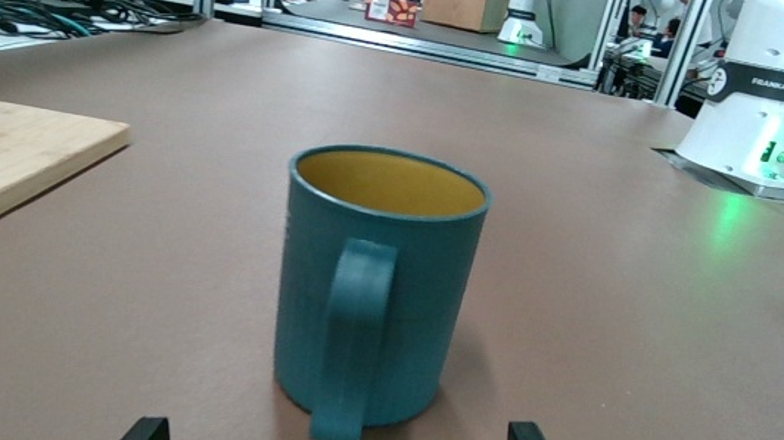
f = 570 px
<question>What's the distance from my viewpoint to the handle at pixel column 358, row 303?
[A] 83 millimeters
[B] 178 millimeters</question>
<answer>B</answer>
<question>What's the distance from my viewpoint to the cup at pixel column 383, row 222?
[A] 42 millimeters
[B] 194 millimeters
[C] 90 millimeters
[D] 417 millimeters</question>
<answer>B</answer>
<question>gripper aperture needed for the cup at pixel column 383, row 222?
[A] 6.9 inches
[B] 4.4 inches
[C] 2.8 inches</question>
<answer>C</answer>
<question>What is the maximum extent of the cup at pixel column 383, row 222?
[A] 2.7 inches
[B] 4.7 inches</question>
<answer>B</answer>
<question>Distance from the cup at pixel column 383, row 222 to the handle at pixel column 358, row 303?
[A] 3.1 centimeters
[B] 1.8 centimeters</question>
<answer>A</answer>
